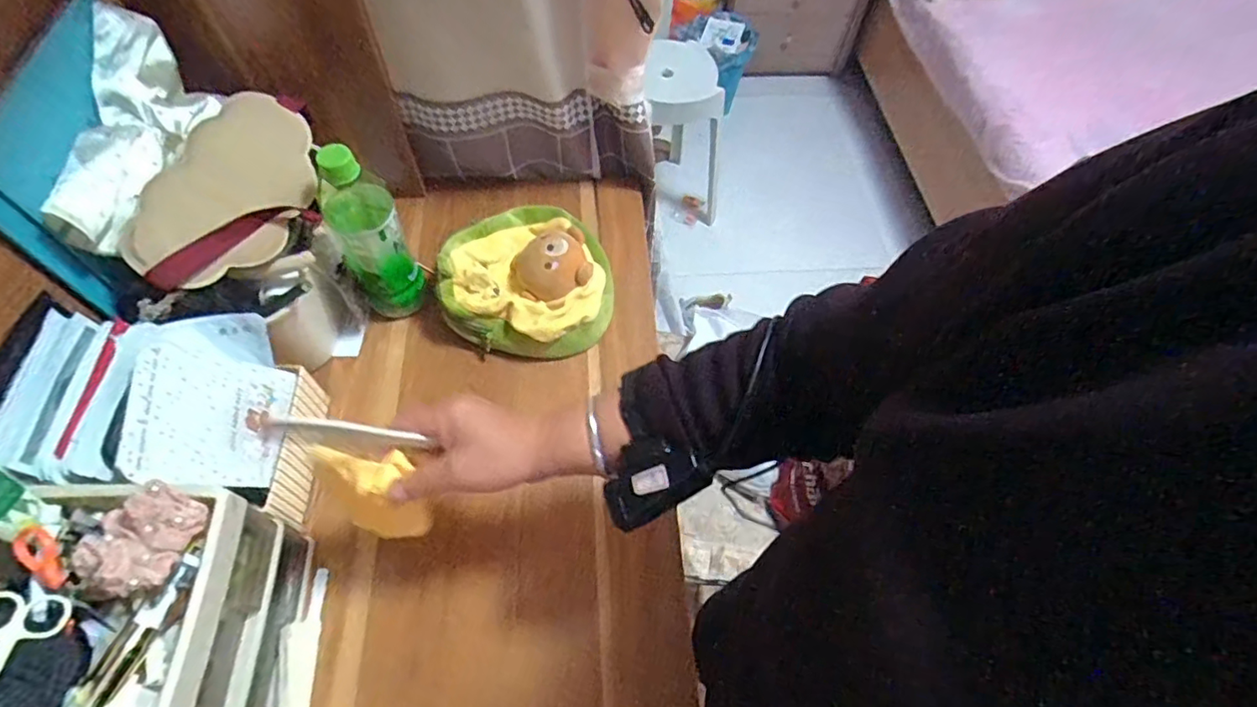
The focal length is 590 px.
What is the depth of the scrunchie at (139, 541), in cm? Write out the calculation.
Edge pixels: (83, 599), (191, 495)
Physical span ≈ 9.6 cm
Span in the image = √((191 - 83)² + (599 - 495)²) = 150 px
Distance from the camera = focal length · physical span / span in the image = 590 · 9.6 / 150 = 37.8 cm
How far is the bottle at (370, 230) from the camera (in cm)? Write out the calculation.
Edge pixels: (329, 143), (408, 316)
Physical span ≈ 19.2 cm
Span in the image = √((408 - 329)² + (316 - 143)²) = 190 px
Distance from the camera = focal length · physical span / span in the image = 590 · 19.2 / 190 = 59.6 cm
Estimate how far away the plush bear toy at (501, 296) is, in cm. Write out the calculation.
Edge pixels: (434, 286), (613, 286)
Physical span ≈ 20.4 cm
Span in the image = 613 - 434 = 179 px
Distance from the camera = focal length · physical span / span in the image = 590 · 20.4 / 179 = 67.2 cm
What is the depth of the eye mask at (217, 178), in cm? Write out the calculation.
Edge pixels: (304, 117), (147, 281)
Physical span ≈ 19.7 cm
Span in the image = √((304 - 147)² + (281 - 117)²) = 227 px
Distance from the camera = focal length · physical span / span in the image = 590 · 19.7 / 227 = 51.2 cm
